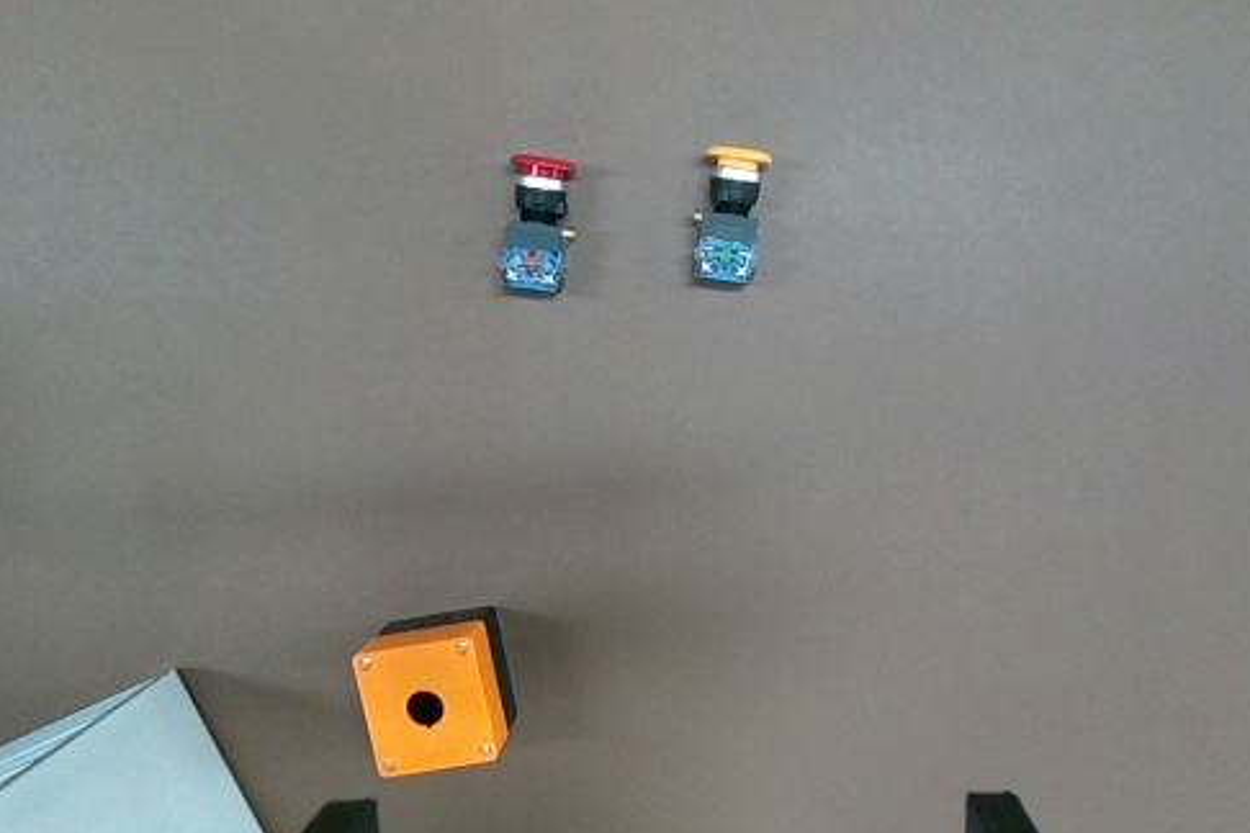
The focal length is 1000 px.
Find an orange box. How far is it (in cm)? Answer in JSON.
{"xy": [433, 677], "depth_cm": 57.5}
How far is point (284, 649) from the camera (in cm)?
63.4
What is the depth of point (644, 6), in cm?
58.1
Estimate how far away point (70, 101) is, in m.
0.583
